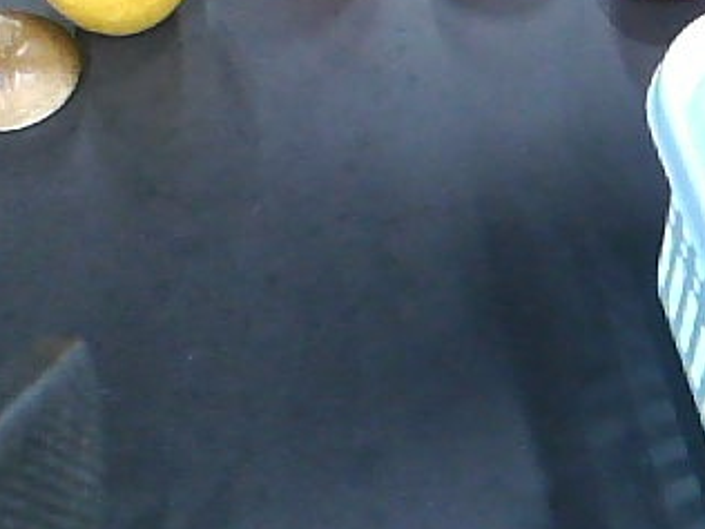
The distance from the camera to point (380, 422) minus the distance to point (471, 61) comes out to -10.5 centimeters.
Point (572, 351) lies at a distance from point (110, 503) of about 20.4 centimeters.
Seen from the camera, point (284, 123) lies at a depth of 57.5 centimeters.
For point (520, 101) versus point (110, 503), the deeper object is point (520, 101).
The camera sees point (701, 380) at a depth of 44.5 centimeters.
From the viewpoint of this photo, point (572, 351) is 49.9 centimeters away.
